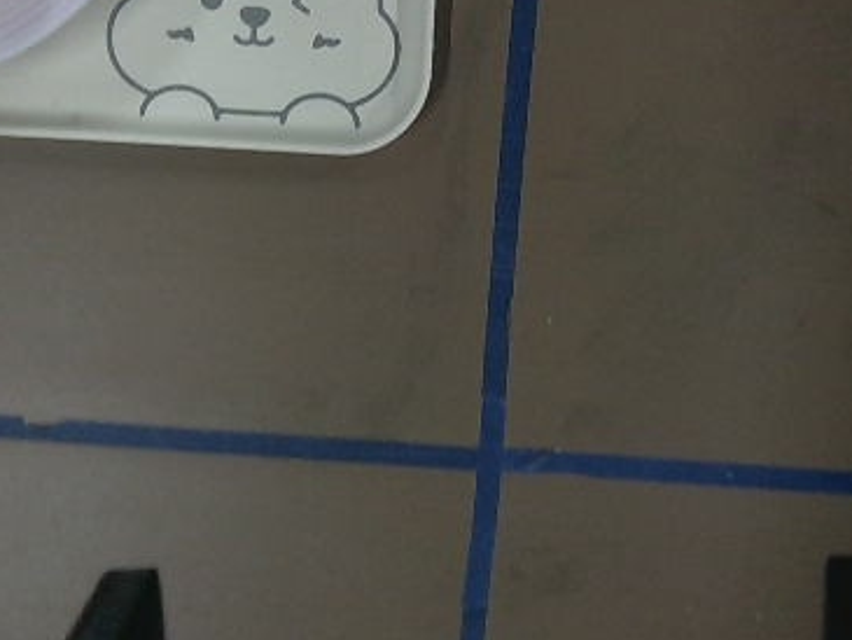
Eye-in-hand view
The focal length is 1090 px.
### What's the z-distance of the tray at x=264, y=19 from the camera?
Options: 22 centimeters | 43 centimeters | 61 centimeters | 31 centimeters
43 centimeters

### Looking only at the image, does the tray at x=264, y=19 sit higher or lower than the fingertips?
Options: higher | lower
higher

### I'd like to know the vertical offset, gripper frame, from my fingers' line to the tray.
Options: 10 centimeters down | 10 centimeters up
10 centimeters up

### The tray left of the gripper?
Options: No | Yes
Yes

